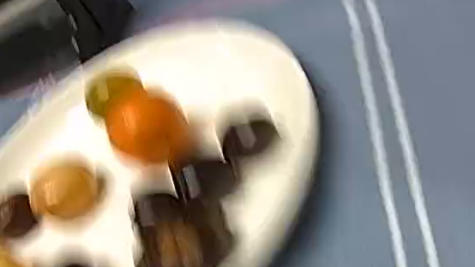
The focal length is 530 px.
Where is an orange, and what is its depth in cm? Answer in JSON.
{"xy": [146, 127], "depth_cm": 29.2}
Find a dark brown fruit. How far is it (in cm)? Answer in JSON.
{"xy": [250, 139], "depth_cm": 26.9}
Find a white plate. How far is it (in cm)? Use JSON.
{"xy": [222, 68], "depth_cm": 33.5}
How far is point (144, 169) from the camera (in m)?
0.32
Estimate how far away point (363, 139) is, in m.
0.25
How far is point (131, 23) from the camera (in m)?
0.47
